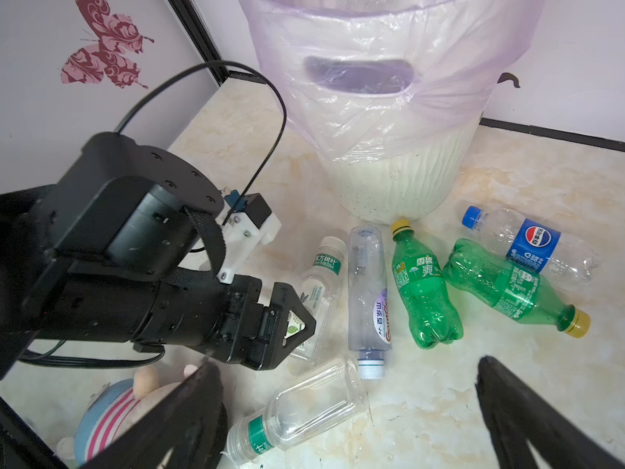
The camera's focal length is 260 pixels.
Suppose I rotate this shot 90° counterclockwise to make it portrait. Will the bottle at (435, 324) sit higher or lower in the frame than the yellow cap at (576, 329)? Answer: Lower.
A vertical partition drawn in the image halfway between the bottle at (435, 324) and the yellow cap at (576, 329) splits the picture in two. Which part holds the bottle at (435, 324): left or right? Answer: Left.
